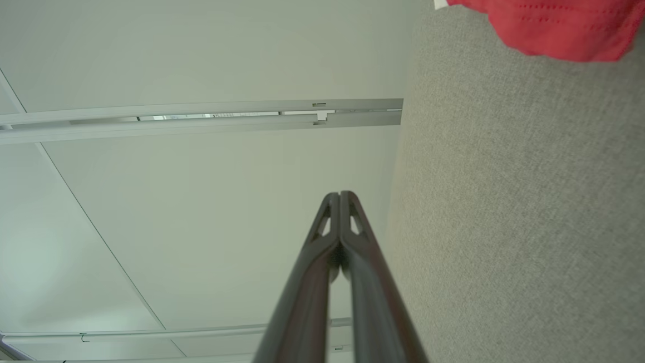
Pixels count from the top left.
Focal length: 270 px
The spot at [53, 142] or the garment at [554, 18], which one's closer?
Going with the garment at [554, 18].
